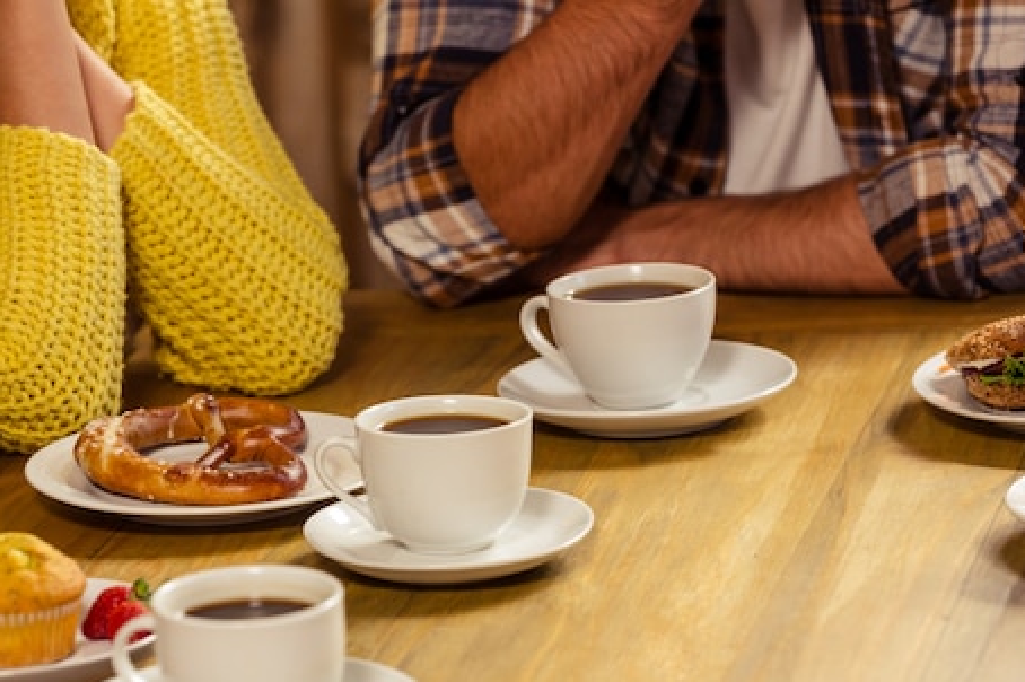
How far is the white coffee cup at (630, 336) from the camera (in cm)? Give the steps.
Edges: (519, 321), (715, 321)
Actual span ≈ 11.3 cm
Span in the image = 715 - 519 = 196 px
Focal length ≈ 3640 px
Depth = focal length * actual span / span in the image = 3640 * 11.3 / 196 = 209.9 cm
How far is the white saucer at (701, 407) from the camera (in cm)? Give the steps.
Edges: (498, 394), (796, 364)
Actual span ≈ 17.7 cm
Span in the image = sqrt((796 - 498)^2 + (394 - 364)^2) = 300 px
Depth = focal length * actual span / span in the image = 3640 * 17.7 / 300 = 214.8 cm
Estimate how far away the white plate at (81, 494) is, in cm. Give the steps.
Edges: (24, 469), (352, 436)
Actual span ≈ 18.2 cm
Span in the image = sqrt((352 - 24)^2 + (469 - 436)^2) = 330 px
Depth = focal length * actual span / span in the image = 3640 * 18.2 / 330 = 200.8 cm
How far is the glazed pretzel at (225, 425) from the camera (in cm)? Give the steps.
Edges: (73, 449), (302, 449)
Actual span ≈ 12.9 cm
Span in the image = 302 - 73 = 229 px
Depth = focal length * actual span / span in the image = 3640 * 12.9 / 229 = 205.0 cm
